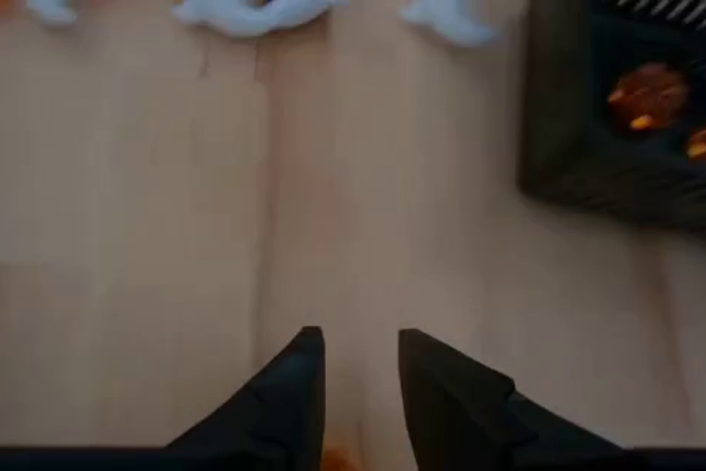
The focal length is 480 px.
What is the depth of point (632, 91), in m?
0.168
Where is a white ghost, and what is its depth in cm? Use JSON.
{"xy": [468, 30], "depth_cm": 17.5}
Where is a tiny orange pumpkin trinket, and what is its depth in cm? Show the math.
Pixel: (649, 95)
Edge pixels: (636, 70), (664, 127)
Apparent size = √((664 − 636)² + (127 − 70)²) = 64 px
Actual size ≈ 2.3 cm
Depth = focal length × actual size ÷ apparent size = 480 × 2.3 ÷ 64 = 17.2 cm
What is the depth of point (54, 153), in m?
0.142
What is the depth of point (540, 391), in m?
0.145
